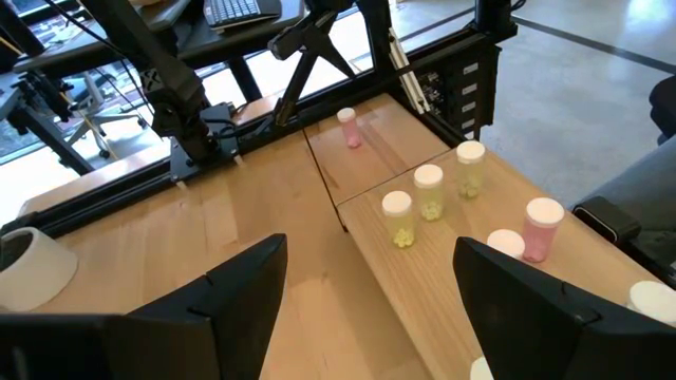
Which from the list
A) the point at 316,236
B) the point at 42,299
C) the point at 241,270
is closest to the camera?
the point at 241,270

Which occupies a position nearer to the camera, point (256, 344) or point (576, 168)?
point (256, 344)

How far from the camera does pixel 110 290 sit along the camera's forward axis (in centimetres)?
47.5

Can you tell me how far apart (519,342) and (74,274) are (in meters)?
0.636

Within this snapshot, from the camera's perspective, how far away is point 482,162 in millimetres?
339

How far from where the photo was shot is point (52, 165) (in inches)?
99.97

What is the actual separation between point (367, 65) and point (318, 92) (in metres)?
0.110

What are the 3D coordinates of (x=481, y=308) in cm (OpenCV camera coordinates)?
(3.7, 3.0, 8.9)

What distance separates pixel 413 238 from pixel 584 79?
6.982ft

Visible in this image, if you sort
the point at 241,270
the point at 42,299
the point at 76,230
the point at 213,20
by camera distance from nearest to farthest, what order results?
the point at 241,270, the point at 42,299, the point at 76,230, the point at 213,20

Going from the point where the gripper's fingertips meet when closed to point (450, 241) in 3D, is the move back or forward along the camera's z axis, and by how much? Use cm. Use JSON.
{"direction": "forward", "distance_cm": 23.4}

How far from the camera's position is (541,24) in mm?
2460

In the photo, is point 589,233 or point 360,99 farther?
point 360,99

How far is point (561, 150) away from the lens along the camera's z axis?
156.6cm

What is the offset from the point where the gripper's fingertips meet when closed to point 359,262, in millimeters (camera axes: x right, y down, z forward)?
(12, 62, 298)

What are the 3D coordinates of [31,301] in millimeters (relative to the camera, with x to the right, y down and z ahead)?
(-439, 153, 480)

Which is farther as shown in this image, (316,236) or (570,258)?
(316,236)

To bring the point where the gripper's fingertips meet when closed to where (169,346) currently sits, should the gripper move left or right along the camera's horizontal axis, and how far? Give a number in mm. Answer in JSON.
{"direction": "left", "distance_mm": 34}

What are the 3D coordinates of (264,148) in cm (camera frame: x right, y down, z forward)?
(-14.0, -8.4, 62.9)

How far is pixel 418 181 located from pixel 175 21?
0.978 m

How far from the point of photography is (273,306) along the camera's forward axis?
0.092 metres

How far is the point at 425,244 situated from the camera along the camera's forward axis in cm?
34.7

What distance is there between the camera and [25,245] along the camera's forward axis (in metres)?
0.492

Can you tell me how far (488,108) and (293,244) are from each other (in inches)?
21.97

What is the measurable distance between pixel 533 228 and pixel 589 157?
5.103 ft

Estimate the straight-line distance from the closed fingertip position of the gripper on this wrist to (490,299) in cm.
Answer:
3.8

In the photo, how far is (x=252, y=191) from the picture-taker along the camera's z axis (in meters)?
0.547
